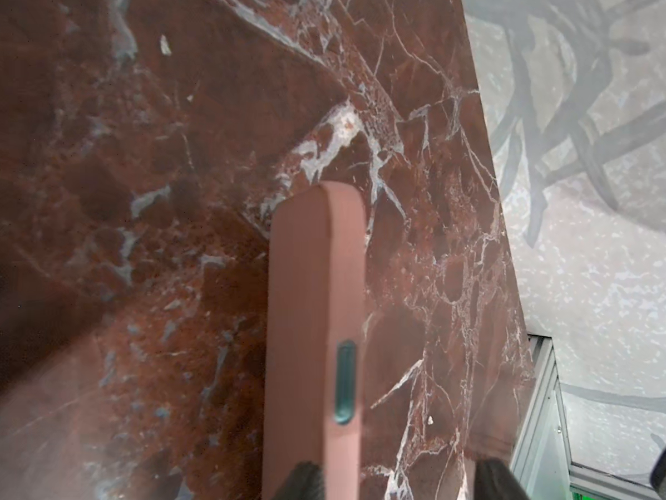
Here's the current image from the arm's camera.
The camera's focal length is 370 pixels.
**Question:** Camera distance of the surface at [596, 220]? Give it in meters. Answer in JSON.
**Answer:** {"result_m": 0.369}

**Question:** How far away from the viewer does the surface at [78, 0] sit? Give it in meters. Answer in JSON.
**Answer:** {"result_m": 0.126}

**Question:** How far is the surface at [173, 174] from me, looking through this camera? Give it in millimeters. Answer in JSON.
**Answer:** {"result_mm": 143}

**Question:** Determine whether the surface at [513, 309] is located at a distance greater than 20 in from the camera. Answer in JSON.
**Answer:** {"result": false}

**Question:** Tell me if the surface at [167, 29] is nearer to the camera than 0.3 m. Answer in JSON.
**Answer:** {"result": true}

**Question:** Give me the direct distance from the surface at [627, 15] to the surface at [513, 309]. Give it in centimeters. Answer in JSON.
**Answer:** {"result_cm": 26.7}

